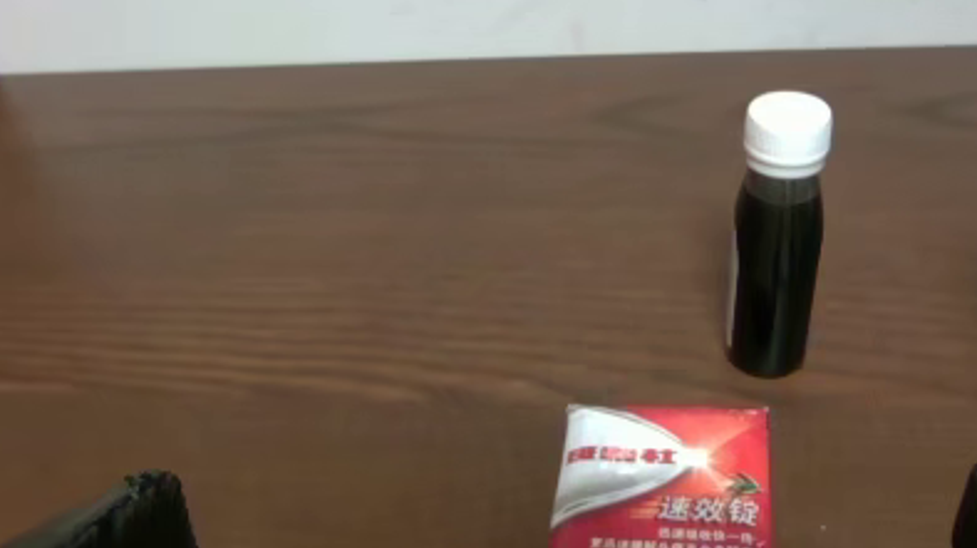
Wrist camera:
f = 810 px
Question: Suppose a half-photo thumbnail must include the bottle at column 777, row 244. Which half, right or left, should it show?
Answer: Right

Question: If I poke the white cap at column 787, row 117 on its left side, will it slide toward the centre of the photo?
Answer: No

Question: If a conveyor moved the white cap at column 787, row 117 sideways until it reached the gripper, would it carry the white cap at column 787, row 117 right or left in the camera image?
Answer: Left

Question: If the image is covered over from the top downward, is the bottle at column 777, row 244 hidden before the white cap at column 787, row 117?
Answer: No

